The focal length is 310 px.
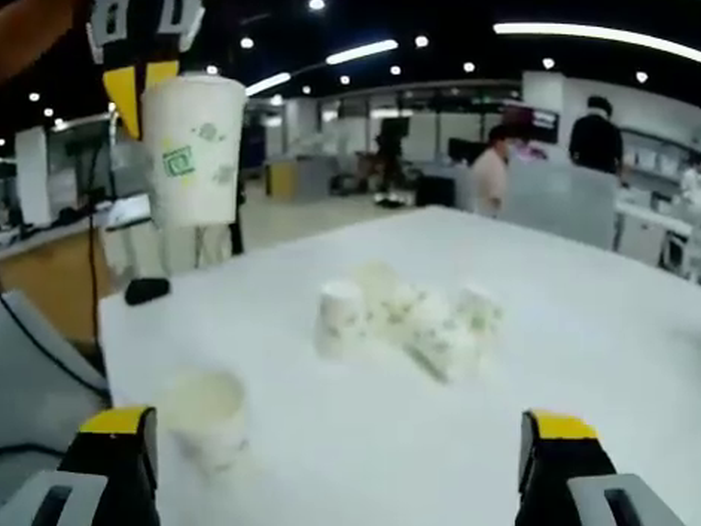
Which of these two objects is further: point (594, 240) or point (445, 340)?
point (594, 240)

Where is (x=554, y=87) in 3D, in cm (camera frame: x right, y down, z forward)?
(320.0, -274.8, 359.3)

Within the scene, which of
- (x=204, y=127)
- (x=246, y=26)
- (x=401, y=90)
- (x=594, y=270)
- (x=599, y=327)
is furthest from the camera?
(x=401, y=90)

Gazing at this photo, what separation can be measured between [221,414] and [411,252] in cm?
61.3

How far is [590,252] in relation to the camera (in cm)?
78.5

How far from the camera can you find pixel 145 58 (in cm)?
13.0

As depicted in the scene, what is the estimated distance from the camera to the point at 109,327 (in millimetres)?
405

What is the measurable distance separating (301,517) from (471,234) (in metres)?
0.865

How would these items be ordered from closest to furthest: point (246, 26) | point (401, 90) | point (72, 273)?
point (246, 26)
point (72, 273)
point (401, 90)

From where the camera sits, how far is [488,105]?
447.5cm

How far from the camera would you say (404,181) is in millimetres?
5081

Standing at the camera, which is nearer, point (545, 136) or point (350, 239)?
point (350, 239)

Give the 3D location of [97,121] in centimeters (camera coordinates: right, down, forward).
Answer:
(-457.1, -267.5, 396.0)

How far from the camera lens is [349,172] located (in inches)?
212.34

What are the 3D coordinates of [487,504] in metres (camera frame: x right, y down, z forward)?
(0.113, 0.190, 0.179)

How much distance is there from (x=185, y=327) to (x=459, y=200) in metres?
4.215

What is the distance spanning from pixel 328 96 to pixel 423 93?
67.87 inches

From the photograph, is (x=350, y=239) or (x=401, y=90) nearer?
(x=350, y=239)

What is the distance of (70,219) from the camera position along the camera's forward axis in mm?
1370

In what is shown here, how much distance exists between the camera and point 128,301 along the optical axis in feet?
1.562

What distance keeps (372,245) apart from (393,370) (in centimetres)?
46.5

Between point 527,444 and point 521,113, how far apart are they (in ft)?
10.298

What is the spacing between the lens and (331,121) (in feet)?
17.309
